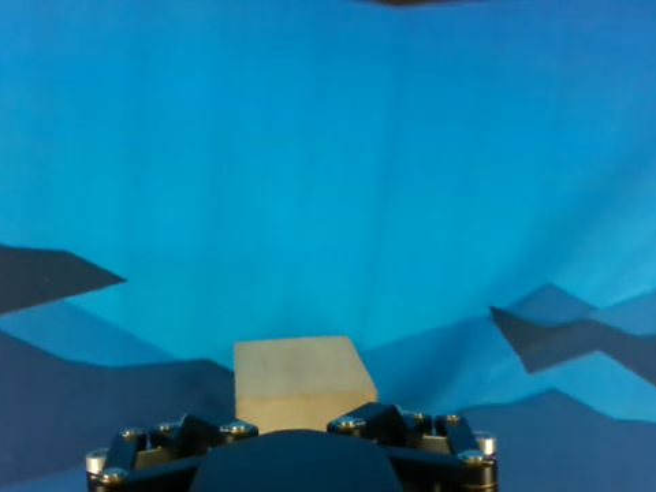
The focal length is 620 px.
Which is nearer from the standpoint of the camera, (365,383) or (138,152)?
(365,383)

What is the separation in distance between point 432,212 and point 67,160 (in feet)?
0.56

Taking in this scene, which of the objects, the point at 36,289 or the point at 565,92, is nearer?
the point at 36,289

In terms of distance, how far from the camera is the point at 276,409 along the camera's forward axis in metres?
0.22

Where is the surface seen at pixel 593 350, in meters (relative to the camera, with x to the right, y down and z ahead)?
(0.142, 0.056, 0.338)

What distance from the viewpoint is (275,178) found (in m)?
0.29

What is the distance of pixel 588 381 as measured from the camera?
341 mm

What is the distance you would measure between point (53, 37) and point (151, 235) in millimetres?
94

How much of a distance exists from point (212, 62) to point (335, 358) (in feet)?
0.47

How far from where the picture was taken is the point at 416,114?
0.964ft

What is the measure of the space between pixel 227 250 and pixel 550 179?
0.16 m

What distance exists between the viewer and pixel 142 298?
0.29m

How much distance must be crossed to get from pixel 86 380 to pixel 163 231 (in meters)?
0.08

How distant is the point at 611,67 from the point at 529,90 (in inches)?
1.64

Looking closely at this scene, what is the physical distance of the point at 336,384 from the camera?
22.8cm

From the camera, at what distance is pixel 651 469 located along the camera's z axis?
36.1cm

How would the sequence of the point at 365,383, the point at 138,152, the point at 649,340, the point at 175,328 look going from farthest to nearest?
the point at 649,340
the point at 175,328
the point at 138,152
the point at 365,383

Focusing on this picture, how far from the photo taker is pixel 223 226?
0.29 m

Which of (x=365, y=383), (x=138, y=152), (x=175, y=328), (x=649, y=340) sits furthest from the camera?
(x=649, y=340)

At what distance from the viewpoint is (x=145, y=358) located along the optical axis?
298 millimetres

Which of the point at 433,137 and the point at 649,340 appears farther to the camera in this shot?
the point at 649,340

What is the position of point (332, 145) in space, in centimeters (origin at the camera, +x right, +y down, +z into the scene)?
(0.2, -4.7, 29.0)

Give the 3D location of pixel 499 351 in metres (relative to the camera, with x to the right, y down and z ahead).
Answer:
(0.090, 0.056, 0.329)
